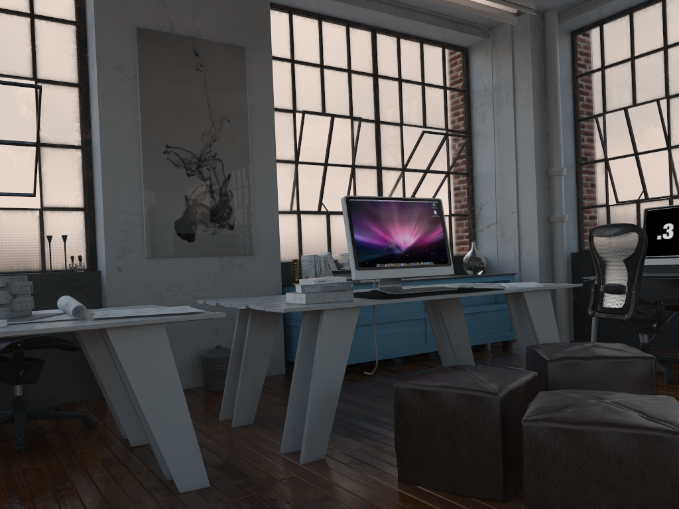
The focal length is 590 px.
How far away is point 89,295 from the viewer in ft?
13.6

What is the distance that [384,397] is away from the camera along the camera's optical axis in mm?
3801

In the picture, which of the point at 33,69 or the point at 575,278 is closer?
the point at 33,69

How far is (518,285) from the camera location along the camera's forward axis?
347 cm

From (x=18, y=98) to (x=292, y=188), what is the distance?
2205mm

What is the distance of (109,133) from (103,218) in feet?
1.94

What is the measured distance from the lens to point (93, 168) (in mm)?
4279

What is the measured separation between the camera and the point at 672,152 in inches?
208

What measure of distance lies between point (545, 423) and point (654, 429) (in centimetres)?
28

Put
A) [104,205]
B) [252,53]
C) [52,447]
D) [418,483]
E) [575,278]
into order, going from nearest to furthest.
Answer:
[418,483], [52,447], [104,205], [252,53], [575,278]

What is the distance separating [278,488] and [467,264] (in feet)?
12.8

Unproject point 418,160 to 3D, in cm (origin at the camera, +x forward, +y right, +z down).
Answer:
(591, 79, -111)

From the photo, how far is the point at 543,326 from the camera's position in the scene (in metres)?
3.51

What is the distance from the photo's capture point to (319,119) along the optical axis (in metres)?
5.23

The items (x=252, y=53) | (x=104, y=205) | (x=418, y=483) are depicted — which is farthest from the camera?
(x=252, y=53)

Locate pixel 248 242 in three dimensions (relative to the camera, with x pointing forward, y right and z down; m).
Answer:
(4.62, -0.71, -0.22)

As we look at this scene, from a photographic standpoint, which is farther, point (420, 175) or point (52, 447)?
point (420, 175)

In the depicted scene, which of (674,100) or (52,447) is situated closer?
(52,447)

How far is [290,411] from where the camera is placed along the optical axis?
2766mm

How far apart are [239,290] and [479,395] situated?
2803 mm

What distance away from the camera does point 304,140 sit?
17.1 feet

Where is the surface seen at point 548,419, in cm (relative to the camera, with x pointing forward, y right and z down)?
(173, 62, 44)

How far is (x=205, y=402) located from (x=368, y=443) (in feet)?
4.76
